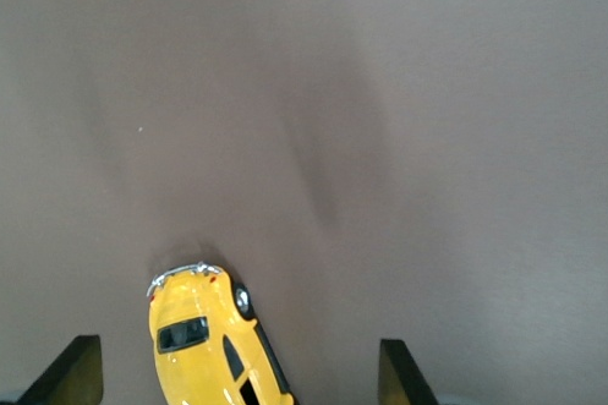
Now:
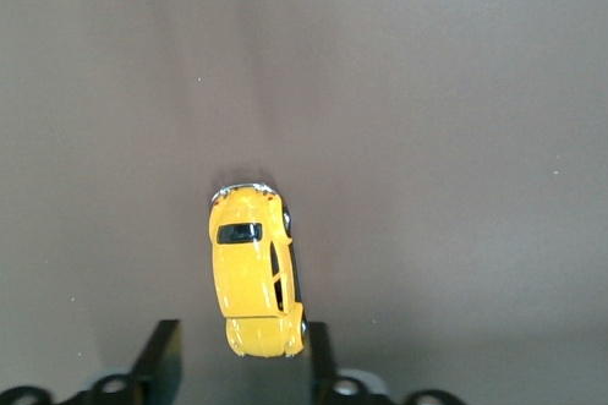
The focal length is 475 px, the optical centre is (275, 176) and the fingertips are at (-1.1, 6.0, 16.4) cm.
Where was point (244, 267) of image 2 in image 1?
[199, 376]
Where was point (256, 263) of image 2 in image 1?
[211, 370]
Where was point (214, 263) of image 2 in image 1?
[161, 379]
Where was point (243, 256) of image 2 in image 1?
[196, 363]
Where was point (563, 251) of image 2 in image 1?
out of view
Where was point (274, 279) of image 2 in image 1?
[239, 383]
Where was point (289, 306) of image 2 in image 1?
out of view
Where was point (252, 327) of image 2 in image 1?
out of view
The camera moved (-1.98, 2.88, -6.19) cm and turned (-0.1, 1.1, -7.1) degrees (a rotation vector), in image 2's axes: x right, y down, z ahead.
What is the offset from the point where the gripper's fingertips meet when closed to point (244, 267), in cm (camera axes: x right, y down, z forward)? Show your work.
Match in image 1: (199, 376)
Lens distortion: small
Corrected for the turn = (199, 376) rotated by (0.1, -1.1, 7.1) degrees = (165, 364)
Shift in y = 364 − 267 = 97 px
Pixels from centre = 364 − 176 = 188 px
Depth = (focal length × move down − pixels from centre × move ahead) / shift = (475 × 2.88 − 188 × (-6.19)) / 97 = (1368 − (-1163.72)) / 97 = 2531.72 / 97 = 26.1 cm
Right of the camera = (x − centre x) × depth / focal length = (244 − 275) × 26.1 / 475 = -1.7 cm
Down from the camera = (y − centre y) × depth / focal length = (267 − 176) × 26.1 / 475 = 5.0 cm
From the fingertips = (right, down, depth) − fingertips = (-1.7, 5.0, 26.1) − (-1.1, 6.0, 16.4) = (-0.6, -1.0, 9.7) cm
Between the fingers? no
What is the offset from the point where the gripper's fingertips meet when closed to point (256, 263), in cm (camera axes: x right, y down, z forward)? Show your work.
Match in image 1: (211, 370)
Lens distortion: small
Corrected for the turn = (211, 370) rotated by (0.1, -1.1, 7.1) degrees = (178, 360)
Shift in y = 360 − 263 = 97 px
Pixels from centre = 360 − 176 = 184 px
Depth = (focal length × move down − pixels from centre × move ahead) / shift = (475 × 2.88 − 184 × (-6.19)) / 97 = (1368 − (-1138.96)) / 97 = 2506.96 / 97 = 25.8 cm
Right of the camera = (x − centre x) × depth / focal length = (256 − 275) × 25.8 / 475 = -1.0 cm
Down from the camera = (y − centre y) × depth / focal length = (263 − 176) × 25.8 / 475 = 4.7 cm
From the fingertips = (right, down, depth) − fingertips = (-1.0, 4.7, 25.8) − (-1.1, 6.0, 16.4) = (0.1, -1.3, 9.4) cm
Between the fingers? no
